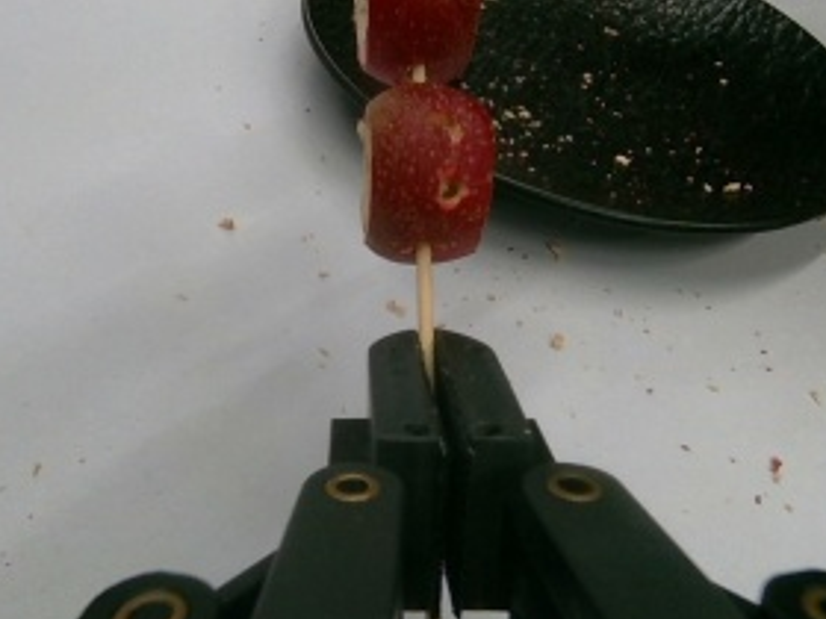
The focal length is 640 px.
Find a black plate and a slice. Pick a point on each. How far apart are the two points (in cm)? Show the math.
Black plate: at (682, 116), depth: about 23.5 cm
Slice: at (426, 131), depth: about 8.3 cm
Offset in the image plane: about 12.5 cm
Depth offset = 23.5 - 8.3 = 15.2 cm
Total distance = sqrt(offset in the image plane^2 + depth offset^2) = sqrt(12.5^2 + 15.2^2) = 19.7 cm
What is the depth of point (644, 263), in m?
0.196
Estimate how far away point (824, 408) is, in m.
0.170
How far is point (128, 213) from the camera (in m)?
0.181
